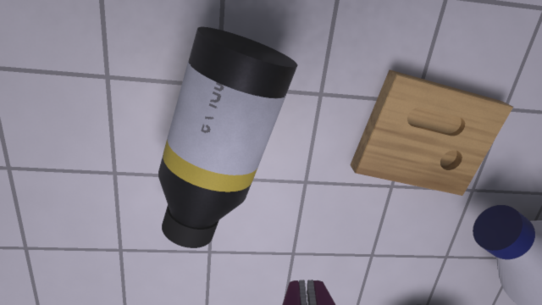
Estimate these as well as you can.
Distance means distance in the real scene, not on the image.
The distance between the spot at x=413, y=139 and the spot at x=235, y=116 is 114 mm.
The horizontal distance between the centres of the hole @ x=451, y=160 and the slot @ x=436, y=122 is 29 mm.
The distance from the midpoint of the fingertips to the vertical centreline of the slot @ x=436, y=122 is 97 mm.
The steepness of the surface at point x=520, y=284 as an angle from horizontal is 62 deg.
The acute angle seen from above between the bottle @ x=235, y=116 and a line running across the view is 70 deg.
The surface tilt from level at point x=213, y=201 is 12 deg.
